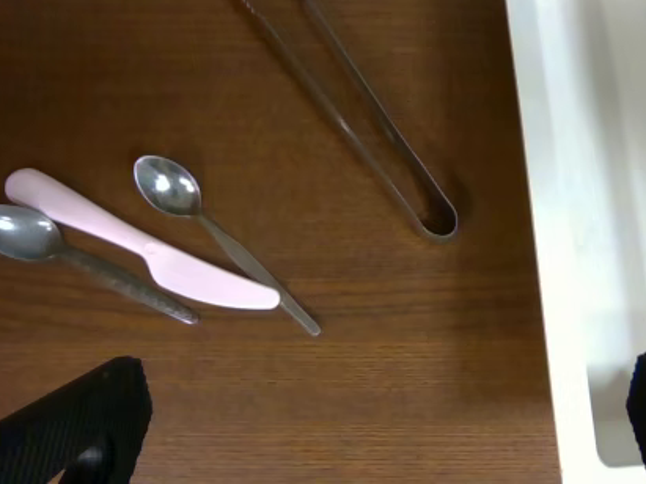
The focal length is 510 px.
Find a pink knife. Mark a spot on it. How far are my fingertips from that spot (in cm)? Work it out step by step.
Where the fingertips would meet: at (387, 383), depth ≈ 9.5 cm
Pink knife: at (124, 239), depth ≈ 29.0 cm
Ahead = object depth - fingertip depth = 29.0 - 9.5 = 19.5 cm
Right of the fingertips ≈ -15.2 cm
Down from the fingertips ≈ -1.3 cm
Total distance = √(ahead² + right² + down²) = √(19.5² + (-15.2)² + (-1.3)²) = 24.8 cm
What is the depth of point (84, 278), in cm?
28.7
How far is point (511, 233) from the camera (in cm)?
30.0
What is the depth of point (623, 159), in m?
0.31
